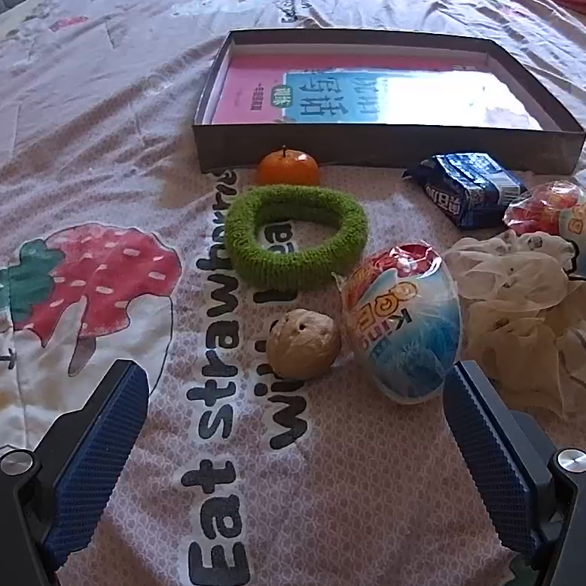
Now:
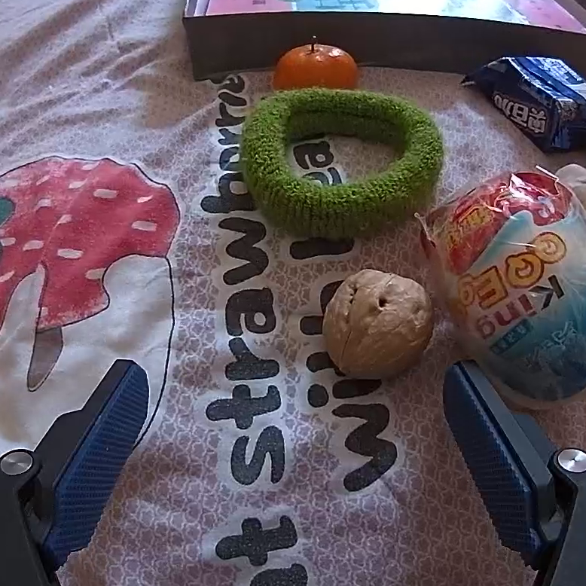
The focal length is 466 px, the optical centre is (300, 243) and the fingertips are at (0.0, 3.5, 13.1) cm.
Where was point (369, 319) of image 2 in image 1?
[292, 337]
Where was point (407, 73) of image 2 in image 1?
[362, 170]
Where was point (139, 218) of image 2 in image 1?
[153, 270]
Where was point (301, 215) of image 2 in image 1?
[259, 273]
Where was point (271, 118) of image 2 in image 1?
[246, 207]
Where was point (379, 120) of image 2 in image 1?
[326, 209]
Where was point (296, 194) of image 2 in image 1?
[256, 259]
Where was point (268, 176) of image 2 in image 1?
[239, 246]
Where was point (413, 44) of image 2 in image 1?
[370, 146]
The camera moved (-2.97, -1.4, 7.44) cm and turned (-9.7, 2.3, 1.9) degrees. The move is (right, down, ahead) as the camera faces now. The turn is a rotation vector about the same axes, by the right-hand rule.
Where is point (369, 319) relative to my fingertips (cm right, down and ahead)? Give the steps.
In image 1: (292, 337)
Lens distortion: small
Without the rotation = (292, 337) rotated by (9.7, -2.3, -1.9) degrees = (275, 257)
Parallax in x = 275 - 369 = -94 px
Pixels from centre = 275 - 300 = -25 px
Depth = (focal length * move right - pixels from centre * move ahead) / parallax = (466 * (-2.97) - (-25) * 7.44) / (-94) = (-1384.02 - (-186)) / (-94) = -1198.02 / (-94) = 12.7 cm
Right of the camera = (x - centre x) * depth / focal length = (369 - 300) * 12.7 / 466 = 1.9 cm
Down from the camera = (y - centre y) * depth / focal length = (319 - 243) * 12.7 / 466 = 2.1 cm
From the fingertips = (right, down, depth) - fingertips = (1.9, 2.1, 12.7) - (0.0, 3.5, 13.1) = (1.9, -1.4, -0.4) cm
Between the fingers? maybe
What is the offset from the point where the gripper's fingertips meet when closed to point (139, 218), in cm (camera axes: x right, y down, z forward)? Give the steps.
In image 1: (153, 270)
Lens distortion: too large to triangulate
Depth by eye ~ 16.5 cm
Right of the camera ~ -5.9 cm
Down from the camera ~ -0.9 cm
From the fingertips = (right, down, depth) - fingertips = (-5.9, -0.9, 16.5) - (0.0, 3.5, 13.1) = (-5.9, -4.4, 3.4) cm
Between the fingers? no
